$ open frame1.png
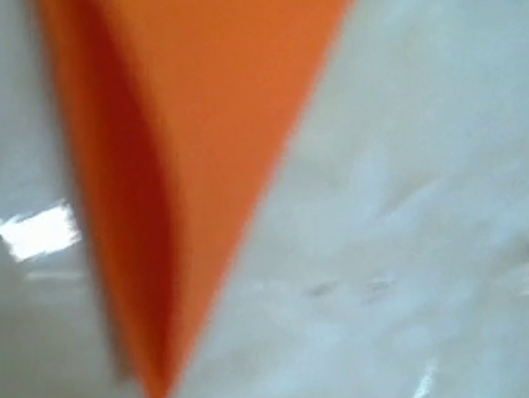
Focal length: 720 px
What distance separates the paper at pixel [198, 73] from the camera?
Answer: 84 mm
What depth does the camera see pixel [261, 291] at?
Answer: 107 mm
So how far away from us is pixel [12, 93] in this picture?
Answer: 72 mm
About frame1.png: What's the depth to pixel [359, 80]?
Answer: 109 mm
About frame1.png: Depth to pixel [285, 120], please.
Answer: 96 mm
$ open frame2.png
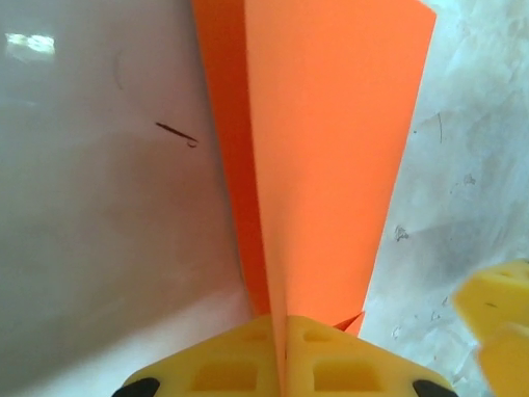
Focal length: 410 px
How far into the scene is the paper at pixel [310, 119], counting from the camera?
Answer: 108 mm
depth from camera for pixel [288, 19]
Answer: 94 mm
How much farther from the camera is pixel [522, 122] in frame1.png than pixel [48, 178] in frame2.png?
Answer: 74 mm
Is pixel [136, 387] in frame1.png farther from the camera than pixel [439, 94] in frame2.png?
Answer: no
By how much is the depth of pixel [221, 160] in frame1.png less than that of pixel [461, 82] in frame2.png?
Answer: 65 mm
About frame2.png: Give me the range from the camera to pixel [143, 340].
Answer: 100 mm
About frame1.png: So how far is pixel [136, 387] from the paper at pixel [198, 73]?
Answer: 42 mm
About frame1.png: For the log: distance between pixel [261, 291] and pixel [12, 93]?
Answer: 50 mm
